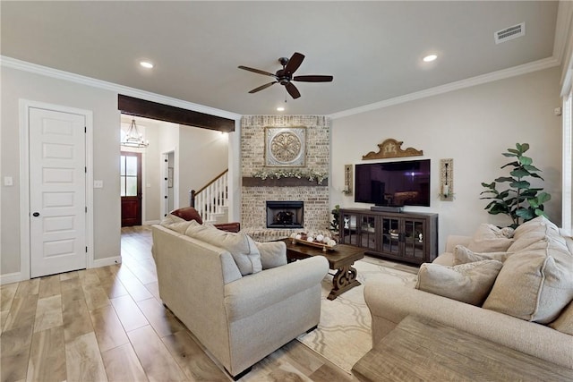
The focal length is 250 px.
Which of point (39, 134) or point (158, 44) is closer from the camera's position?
point (158, 44)

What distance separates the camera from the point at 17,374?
164 cm

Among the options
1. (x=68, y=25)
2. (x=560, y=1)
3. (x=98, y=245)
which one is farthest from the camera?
(x=98, y=245)

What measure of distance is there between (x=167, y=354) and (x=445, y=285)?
6.38 feet

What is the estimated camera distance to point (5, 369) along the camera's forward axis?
5.49ft

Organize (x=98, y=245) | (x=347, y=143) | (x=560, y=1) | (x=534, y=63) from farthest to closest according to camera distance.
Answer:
(x=347, y=143) > (x=98, y=245) > (x=534, y=63) > (x=560, y=1)

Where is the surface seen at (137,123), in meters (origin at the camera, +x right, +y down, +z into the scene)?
(-4.56, -2.08, 7.54)

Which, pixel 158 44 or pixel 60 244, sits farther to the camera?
pixel 60 244

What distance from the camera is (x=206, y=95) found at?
14.1ft

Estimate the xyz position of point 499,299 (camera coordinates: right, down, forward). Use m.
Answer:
(0.95, 0.49, 1.11)

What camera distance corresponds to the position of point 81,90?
365 centimetres

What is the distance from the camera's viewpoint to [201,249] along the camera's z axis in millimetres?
1725

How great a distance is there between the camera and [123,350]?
1.89 metres

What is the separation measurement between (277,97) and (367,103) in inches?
68.7

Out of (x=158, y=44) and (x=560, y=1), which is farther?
(x=158, y=44)

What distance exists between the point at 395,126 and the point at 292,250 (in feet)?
10.2

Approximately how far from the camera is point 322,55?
117 inches

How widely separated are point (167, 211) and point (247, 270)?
7.33 meters

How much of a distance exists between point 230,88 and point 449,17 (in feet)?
9.69

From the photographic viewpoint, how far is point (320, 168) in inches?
216

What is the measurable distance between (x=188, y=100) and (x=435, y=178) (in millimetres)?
4559

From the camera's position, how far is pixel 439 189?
13.2 ft

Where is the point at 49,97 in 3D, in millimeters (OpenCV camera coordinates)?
(-3294, -1308, 3428)
